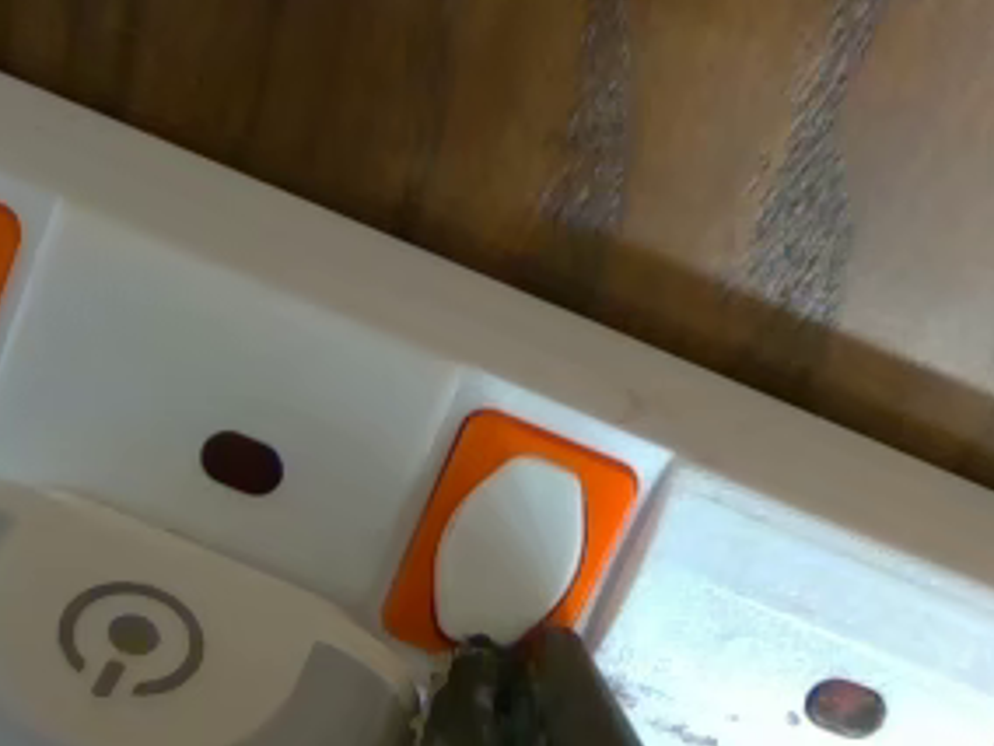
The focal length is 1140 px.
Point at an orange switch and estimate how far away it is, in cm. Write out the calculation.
Location: (526, 516)
Opposite edges: (426, 514), (596, 588)
Apparent size = √((596 - 426)² + (588 - 514)²) = 185 px
True size ≈ 1.5 cm
Depth = focal length · true size / apparent size = 1140 · 1.5 / 185 = 9.2 cm
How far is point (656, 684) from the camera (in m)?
0.095
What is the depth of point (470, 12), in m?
0.095
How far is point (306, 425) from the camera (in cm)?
9.2
